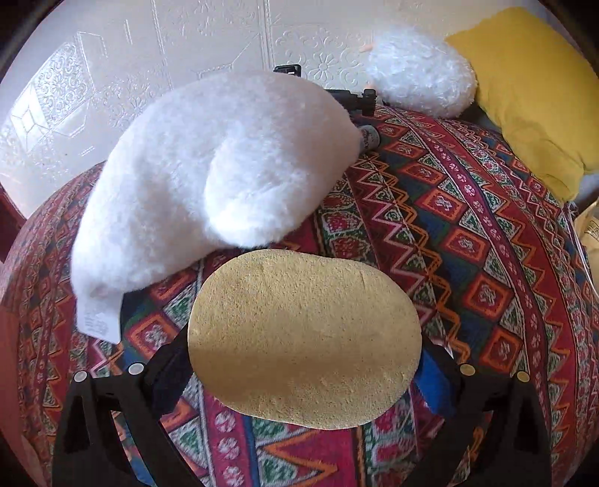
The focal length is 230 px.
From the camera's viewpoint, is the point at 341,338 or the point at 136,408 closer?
the point at 136,408

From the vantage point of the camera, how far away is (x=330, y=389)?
0.068 metres

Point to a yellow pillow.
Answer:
(535, 86)

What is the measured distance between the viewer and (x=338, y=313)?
0.251 feet

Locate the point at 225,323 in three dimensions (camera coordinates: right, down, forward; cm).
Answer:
(-2.6, 2.5, 7.7)

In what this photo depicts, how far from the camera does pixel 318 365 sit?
2.77 inches

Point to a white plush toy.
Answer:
(210, 176)

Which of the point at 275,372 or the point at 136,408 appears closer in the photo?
the point at 136,408

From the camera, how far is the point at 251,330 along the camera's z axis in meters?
0.076

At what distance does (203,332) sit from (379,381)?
0.066 m

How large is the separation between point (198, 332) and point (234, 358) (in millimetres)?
17

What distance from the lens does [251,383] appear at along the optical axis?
0.230 ft

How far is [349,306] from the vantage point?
7.7 cm

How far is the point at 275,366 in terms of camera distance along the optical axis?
0.071m

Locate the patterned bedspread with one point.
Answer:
(468, 240)

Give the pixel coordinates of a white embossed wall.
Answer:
(150, 49)

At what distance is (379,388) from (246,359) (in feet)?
0.159

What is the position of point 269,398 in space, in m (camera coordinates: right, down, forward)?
(-0.010, 0.051, 0.068)

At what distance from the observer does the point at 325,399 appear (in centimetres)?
6.8

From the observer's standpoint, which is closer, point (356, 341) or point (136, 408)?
point (136, 408)

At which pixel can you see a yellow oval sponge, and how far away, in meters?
(305, 337), 0.074 meters
